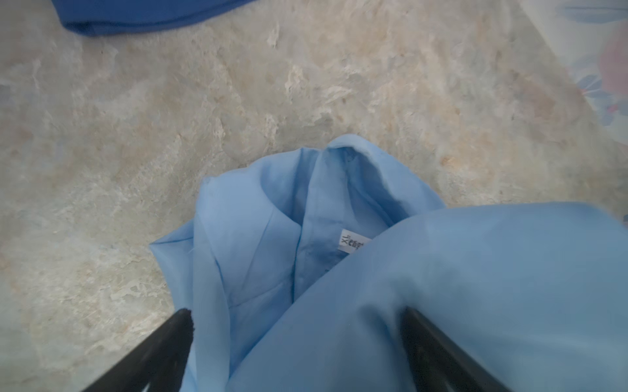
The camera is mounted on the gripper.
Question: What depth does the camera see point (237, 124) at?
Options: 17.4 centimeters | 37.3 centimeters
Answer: 17.4 centimeters

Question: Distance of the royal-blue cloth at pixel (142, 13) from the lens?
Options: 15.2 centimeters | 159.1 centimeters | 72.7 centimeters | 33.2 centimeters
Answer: 15.2 centimeters

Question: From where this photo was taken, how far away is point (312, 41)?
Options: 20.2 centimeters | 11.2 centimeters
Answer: 20.2 centimeters

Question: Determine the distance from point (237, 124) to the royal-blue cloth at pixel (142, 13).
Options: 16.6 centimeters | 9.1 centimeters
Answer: 9.1 centimeters

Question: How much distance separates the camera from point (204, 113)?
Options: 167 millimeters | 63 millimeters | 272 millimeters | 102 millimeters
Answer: 167 millimeters

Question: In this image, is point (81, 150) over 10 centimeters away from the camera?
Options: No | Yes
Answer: Yes

